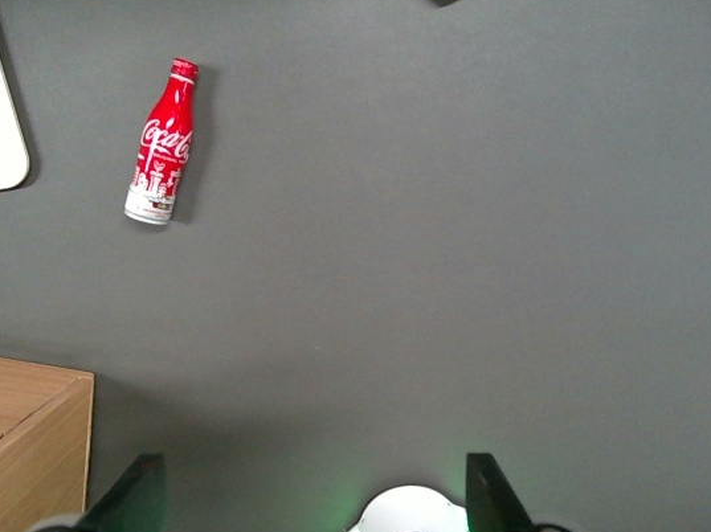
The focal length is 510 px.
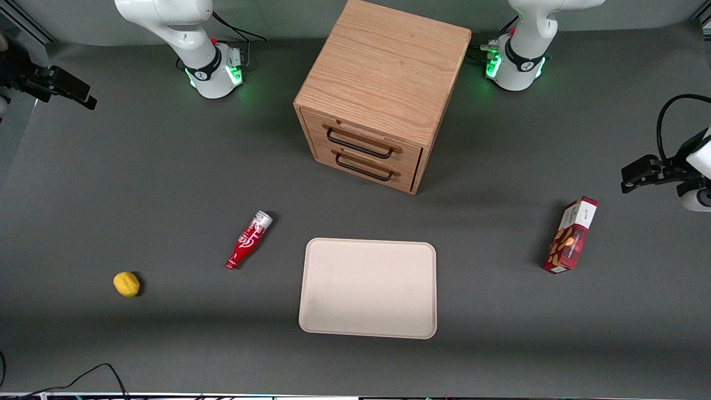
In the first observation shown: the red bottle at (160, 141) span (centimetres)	19.0
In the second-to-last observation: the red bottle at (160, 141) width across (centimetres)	5.4
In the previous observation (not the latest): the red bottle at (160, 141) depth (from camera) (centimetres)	56.9
